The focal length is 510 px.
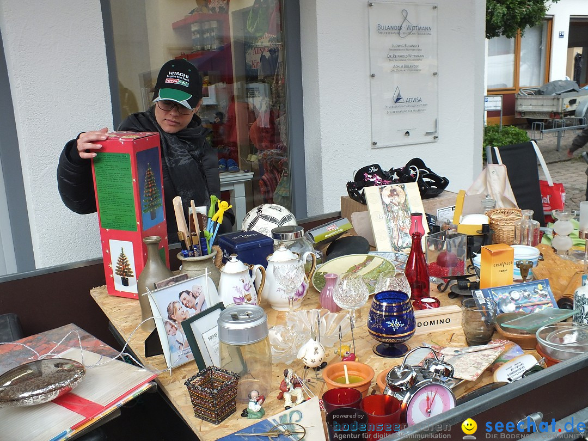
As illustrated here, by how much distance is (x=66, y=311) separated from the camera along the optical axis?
2217mm

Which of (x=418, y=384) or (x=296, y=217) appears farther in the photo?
(x=296, y=217)

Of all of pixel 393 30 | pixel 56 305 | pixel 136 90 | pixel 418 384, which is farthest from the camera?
pixel 393 30

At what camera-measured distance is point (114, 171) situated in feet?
6.33

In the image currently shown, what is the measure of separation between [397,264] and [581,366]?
944 millimetres

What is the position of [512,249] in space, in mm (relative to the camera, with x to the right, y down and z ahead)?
(766, 100, 1799)

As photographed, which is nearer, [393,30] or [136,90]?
[136,90]

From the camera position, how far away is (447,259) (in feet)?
6.79

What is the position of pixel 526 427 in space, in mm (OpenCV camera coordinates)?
(536, 477, 1183)

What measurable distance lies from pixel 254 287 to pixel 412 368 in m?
0.66

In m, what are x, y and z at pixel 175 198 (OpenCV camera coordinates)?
(-0.41, -0.07, 1.78)

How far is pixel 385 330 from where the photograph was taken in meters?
1.47

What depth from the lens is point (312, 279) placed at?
6.61 feet

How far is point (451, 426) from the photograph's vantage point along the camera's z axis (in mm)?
1020

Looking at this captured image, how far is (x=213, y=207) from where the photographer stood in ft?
6.21

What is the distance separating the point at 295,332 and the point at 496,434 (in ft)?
2.05

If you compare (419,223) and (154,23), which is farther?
(154,23)

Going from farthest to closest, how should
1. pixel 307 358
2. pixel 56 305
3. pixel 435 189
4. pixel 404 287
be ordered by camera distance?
pixel 435 189
pixel 56 305
pixel 404 287
pixel 307 358

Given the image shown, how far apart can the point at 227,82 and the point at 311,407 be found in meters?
3.12

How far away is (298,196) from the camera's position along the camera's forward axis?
13.8 ft

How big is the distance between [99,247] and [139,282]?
5.44ft

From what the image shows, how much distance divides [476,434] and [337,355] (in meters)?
0.51

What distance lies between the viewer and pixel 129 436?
7.29 feet
